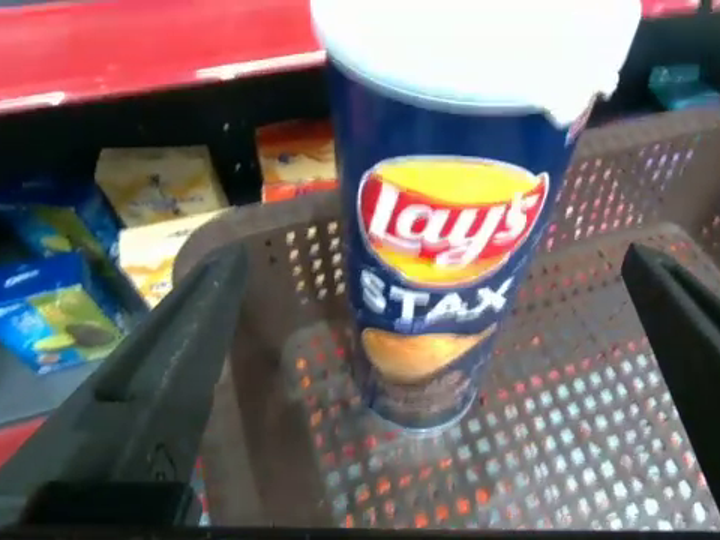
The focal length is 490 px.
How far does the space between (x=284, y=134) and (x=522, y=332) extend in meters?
0.418

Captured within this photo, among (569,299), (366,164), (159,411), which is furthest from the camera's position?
(569,299)

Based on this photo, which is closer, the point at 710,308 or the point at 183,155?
the point at 710,308

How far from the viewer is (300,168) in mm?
580

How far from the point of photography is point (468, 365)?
0.652 feet

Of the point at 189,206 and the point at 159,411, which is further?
the point at 189,206

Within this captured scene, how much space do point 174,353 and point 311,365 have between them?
0.209 metres

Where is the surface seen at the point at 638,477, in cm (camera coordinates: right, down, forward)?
(14.6, 11.0, 24.4)

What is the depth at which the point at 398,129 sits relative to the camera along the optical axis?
102 mm

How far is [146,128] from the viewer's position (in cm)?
58.2

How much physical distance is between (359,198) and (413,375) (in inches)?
3.82

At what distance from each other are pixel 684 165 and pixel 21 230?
64.4 cm

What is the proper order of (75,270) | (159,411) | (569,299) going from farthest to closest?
(75,270)
(569,299)
(159,411)

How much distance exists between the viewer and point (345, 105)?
0.109 meters

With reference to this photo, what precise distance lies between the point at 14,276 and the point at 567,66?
1.748ft

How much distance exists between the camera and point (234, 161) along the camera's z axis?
2.126ft

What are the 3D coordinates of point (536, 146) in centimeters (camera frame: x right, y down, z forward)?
(3.8, -2.7, 10.3)

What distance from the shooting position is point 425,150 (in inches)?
4.08

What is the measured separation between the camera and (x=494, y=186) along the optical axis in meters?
0.111

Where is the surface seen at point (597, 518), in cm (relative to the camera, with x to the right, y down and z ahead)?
(11.9, 12.5, 23.4)

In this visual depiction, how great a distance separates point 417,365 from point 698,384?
0.372ft

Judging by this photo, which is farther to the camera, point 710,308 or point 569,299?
point 569,299

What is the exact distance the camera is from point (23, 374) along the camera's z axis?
0.569 meters
